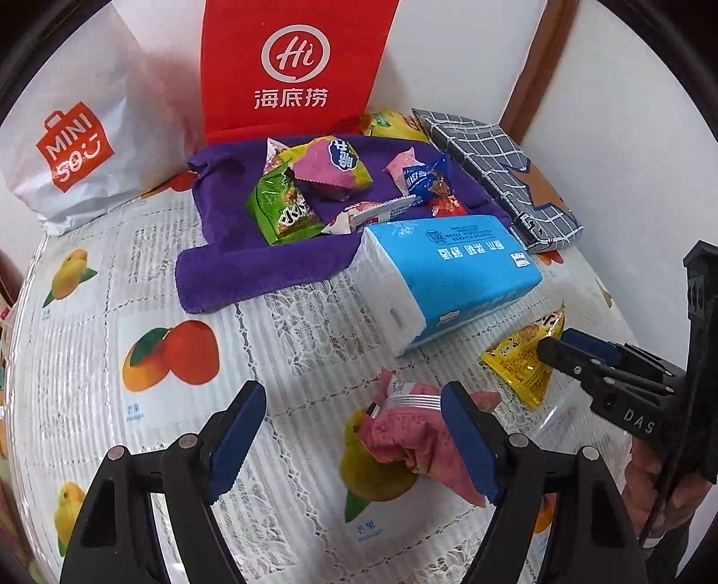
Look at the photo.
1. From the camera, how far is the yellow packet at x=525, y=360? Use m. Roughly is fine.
~0.19 m.
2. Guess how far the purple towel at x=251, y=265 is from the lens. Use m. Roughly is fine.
~0.18 m.
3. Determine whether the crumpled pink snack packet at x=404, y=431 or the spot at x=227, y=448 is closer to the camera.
The spot at x=227, y=448.
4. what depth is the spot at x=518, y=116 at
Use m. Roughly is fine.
~0.48 m.
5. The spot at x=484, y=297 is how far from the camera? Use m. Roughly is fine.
~0.18 m.
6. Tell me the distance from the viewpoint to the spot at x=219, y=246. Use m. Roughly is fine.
~0.17 m.
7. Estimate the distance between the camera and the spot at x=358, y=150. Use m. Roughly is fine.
~0.35 m.
